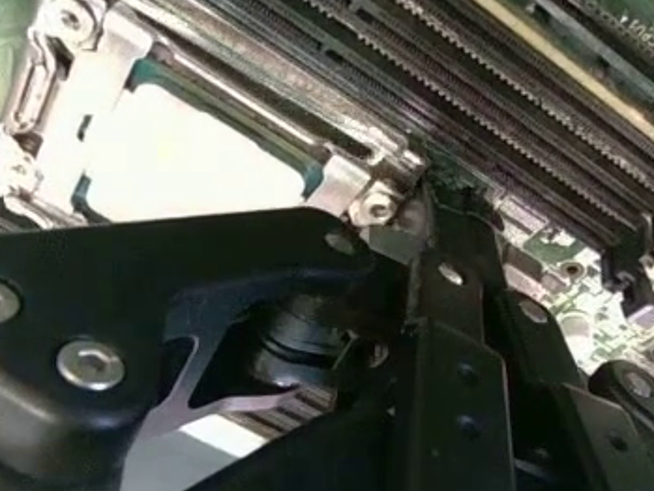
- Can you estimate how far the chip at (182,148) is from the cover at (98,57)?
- ~0.023 meters
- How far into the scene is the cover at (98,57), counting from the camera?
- ~0.146 meters
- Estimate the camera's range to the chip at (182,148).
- ~0.155 meters
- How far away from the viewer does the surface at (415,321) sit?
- ~0.103 meters
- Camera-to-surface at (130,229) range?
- ~0.095 meters
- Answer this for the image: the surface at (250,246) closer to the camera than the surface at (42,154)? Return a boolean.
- True
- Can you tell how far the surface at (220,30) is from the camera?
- ~0.141 meters
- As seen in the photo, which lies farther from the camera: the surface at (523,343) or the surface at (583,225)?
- The surface at (583,225)
